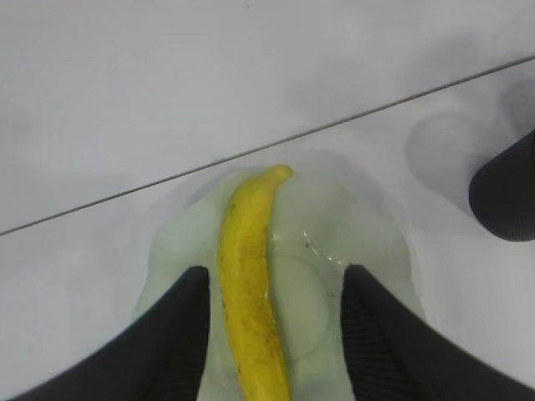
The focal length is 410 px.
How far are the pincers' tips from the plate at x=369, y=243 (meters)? 0.235 meters.
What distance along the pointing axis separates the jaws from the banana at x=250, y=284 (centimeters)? 17.5 centimeters.
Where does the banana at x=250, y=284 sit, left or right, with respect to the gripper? From what I can see, left.
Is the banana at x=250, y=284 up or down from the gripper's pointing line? Move the gripper down.
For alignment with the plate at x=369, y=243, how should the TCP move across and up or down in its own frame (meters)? The gripper should go 0.080 meters to the right and 0.093 meters down.
